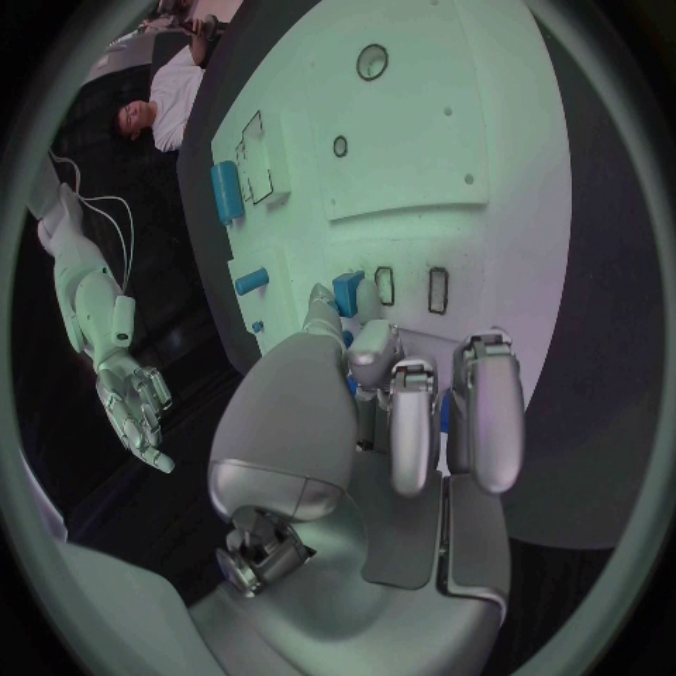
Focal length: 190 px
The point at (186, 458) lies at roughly 22 inches from the camera.
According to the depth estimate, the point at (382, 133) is 3 inches from the camera.
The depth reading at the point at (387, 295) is 5 inches.
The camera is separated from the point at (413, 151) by 3 inches.
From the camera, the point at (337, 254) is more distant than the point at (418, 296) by 1 inch.
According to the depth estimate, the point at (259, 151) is 5 inches from the camera.
